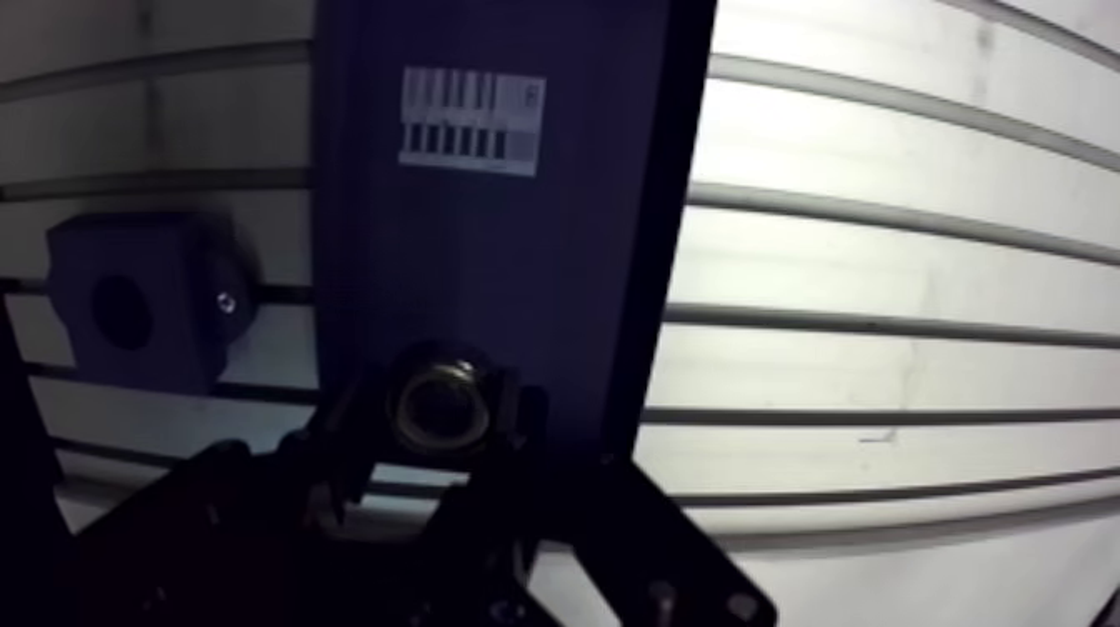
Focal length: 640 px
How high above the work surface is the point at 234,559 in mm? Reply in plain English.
The point at 234,559 is 170 millimetres above the work surface.
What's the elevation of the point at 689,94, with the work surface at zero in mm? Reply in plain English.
Relative to the work surface, the height of the point at 689,94 is 23 millimetres.
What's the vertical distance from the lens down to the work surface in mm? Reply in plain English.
The lens's height over the work surface is 233 millimetres.
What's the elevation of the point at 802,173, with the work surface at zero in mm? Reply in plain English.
Measured up from the work surface, the point at 802,173 is at 0 millimetres.
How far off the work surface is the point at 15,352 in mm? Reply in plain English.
Measured up from the work surface, the point at 15,352 is at 0 millimetres.
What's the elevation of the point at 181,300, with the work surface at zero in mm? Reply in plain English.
The point at 181,300 is 24 millimetres above the work surface.
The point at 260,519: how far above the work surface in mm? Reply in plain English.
The point at 260,519 is 158 millimetres above the work surface.
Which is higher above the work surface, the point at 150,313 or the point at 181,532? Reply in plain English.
Of the point at 150,313 and the point at 181,532, the point at 181,532 is higher.
